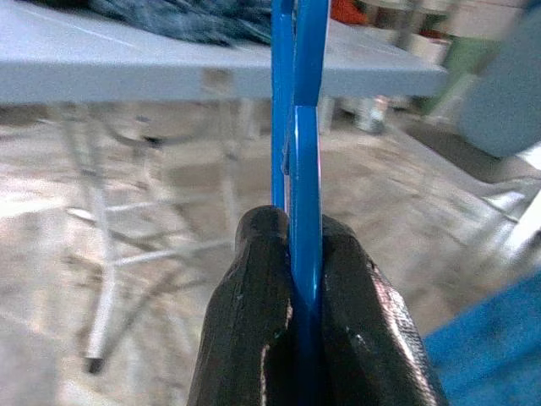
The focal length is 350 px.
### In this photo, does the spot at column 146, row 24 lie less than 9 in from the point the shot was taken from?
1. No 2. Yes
1.

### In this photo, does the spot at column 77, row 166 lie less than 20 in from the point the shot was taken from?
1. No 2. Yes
1.

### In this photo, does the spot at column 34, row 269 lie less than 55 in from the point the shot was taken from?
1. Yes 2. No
1.

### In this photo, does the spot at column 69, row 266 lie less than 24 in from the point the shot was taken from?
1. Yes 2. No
2.

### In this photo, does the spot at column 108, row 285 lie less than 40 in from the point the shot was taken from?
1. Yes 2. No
1.

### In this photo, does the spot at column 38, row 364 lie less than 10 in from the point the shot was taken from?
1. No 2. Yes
1.

